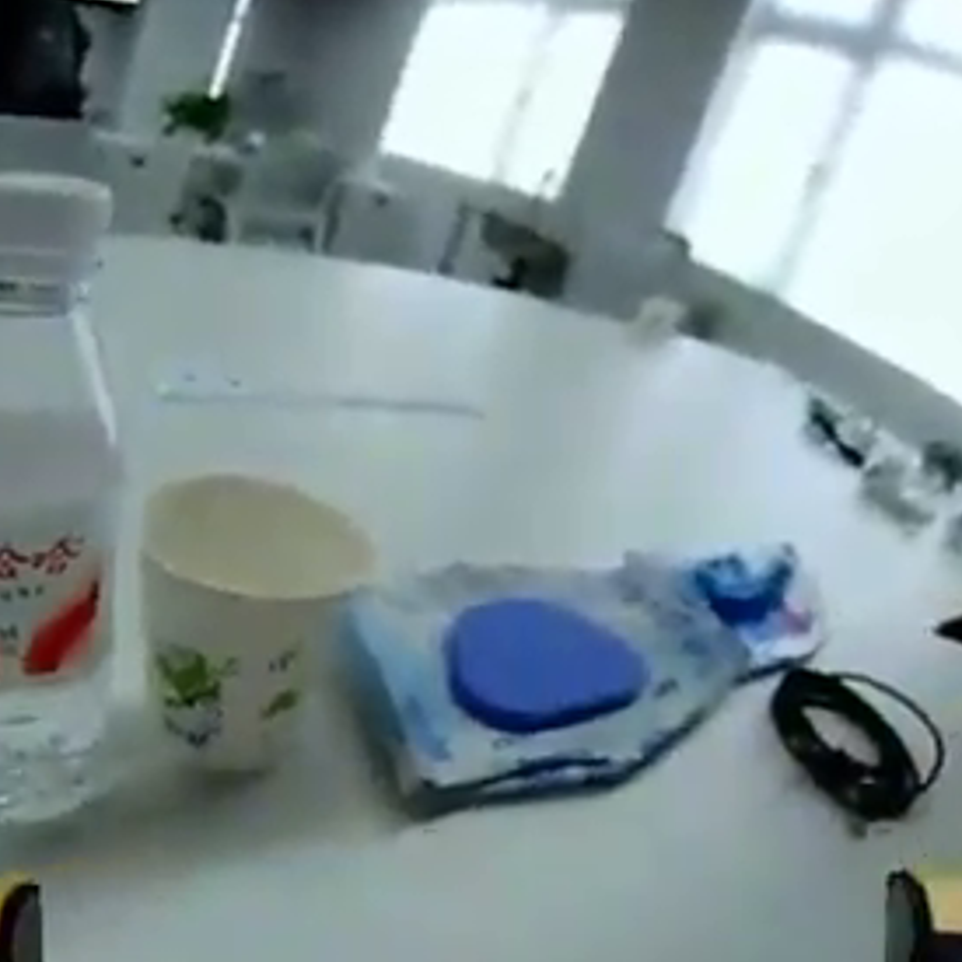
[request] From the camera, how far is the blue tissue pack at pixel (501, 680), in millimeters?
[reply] The estimated depth of the blue tissue pack at pixel (501, 680) from the camera is 303 mm.
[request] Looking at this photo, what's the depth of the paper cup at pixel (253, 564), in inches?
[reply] In this image, the depth of the paper cup at pixel (253, 564) is roughly 9.6 in.
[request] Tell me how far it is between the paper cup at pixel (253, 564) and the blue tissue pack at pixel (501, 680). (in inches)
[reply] As the crow flies, the paper cup at pixel (253, 564) to the blue tissue pack at pixel (501, 680) is 4.6 in.
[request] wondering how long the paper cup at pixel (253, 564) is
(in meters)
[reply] From one end to the other, the paper cup at pixel (253, 564) is roughly 0.094 m.
